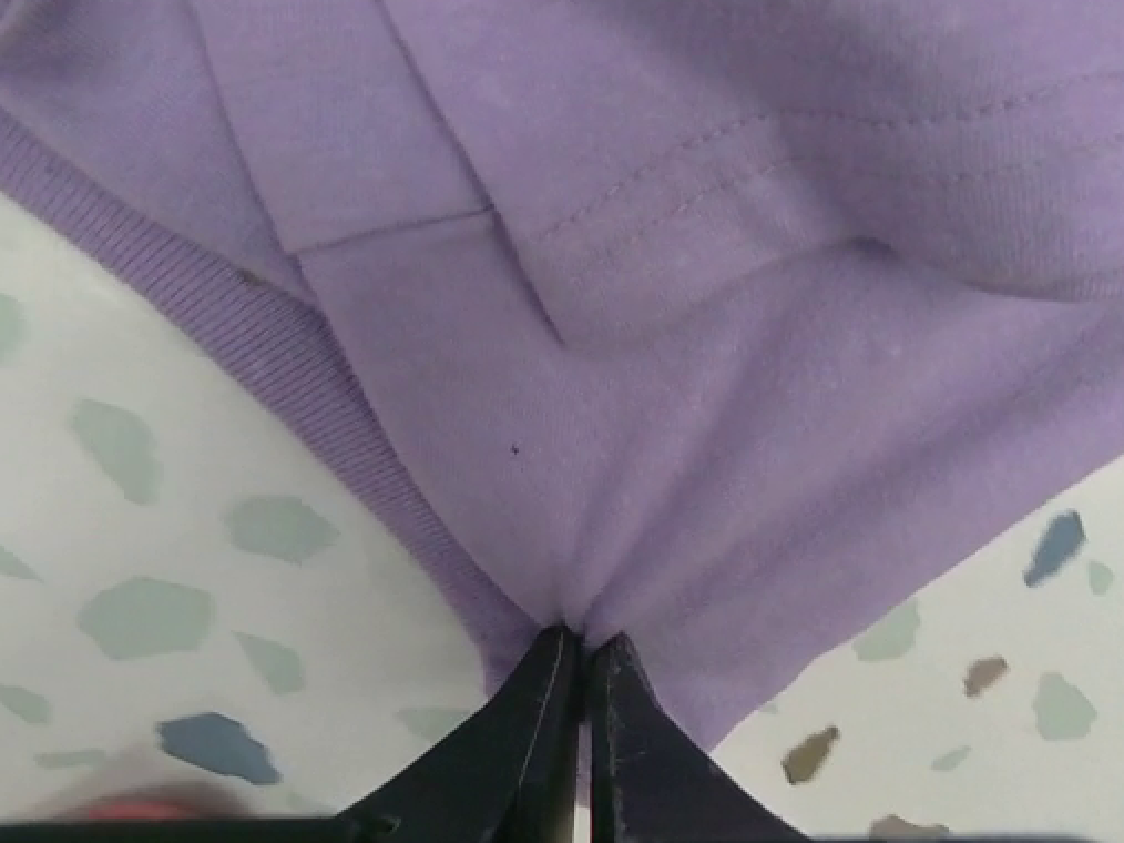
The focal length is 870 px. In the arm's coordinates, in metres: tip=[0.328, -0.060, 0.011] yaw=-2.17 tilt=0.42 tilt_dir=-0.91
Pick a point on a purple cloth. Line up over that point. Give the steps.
Purple cloth: at (697, 298)
Spot straight below the gripper: (585, 637)
Error right in the picture ~ 0.017 m
Error up in the picture ~ 0.059 m
Picture right, in the arm's axes = (cos(yaw), sin(yaw)) = (cos(-2.17), sin(-2.17)) = (-0.564, -0.826)
Picture up, in the arm's axes = (-sin(yaw), cos(yaw)) = (0.826, -0.564)
Move = error right * picture right + error up * picture up = 0.017 * (-0.564, -0.826) + 0.059 * (0.826, -0.564) = (0.039, -0.047) m
New position = tip + move = (0.328, -0.060) + (0.039, -0.047) = (0.367, -0.107) m
Distance to move = sqrt(0.039**2 + (-0.047)**2) = 0.061 m
Lined up before moving (within 0.02 m)? 0.061 >= 0.02, so no
